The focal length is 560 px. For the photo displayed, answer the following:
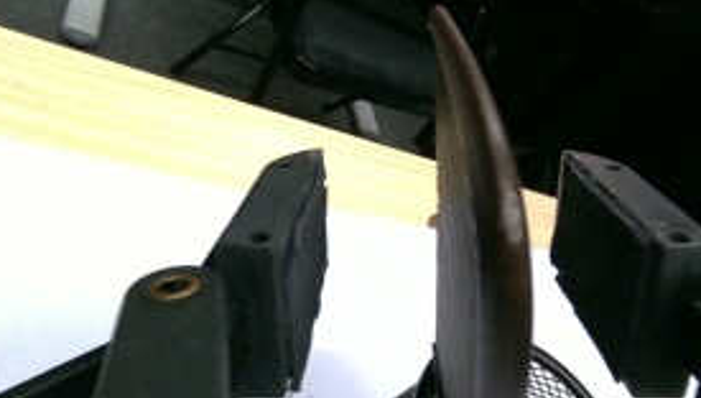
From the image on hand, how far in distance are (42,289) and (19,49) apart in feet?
0.509

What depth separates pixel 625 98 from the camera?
1.234m

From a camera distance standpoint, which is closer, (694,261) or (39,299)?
(694,261)

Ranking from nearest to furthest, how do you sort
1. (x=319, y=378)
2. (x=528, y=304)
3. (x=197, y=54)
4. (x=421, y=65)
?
(x=528, y=304), (x=319, y=378), (x=421, y=65), (x=197, y=54)

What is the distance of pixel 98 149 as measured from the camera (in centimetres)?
28.7

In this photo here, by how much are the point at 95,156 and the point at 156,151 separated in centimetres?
3.3

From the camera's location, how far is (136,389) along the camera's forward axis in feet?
0.185

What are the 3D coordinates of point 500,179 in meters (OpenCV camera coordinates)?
(0.018, -0.002, 0.064)

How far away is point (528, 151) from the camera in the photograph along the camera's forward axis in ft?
4.587

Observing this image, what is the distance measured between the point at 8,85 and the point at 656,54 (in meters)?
1.221

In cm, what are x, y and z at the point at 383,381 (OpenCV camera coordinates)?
(1.7, 9.0, 27.3)

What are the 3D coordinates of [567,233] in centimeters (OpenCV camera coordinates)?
(4.2, 0.7, 10.2)

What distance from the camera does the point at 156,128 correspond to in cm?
32.0

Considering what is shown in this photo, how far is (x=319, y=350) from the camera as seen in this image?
0.871 ft

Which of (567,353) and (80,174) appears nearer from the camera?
(80,174)

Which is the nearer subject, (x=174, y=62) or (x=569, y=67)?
(x=569, y=67)

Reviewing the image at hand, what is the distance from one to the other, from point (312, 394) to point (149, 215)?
0.110 metres

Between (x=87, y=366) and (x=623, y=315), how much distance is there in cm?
7.5

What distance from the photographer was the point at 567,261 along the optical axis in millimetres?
103

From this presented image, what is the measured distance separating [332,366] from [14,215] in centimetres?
14.7

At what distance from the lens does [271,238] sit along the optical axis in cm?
7.9

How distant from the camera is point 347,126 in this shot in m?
1.584

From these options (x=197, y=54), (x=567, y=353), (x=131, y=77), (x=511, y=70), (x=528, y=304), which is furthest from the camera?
(x=511, y=70)
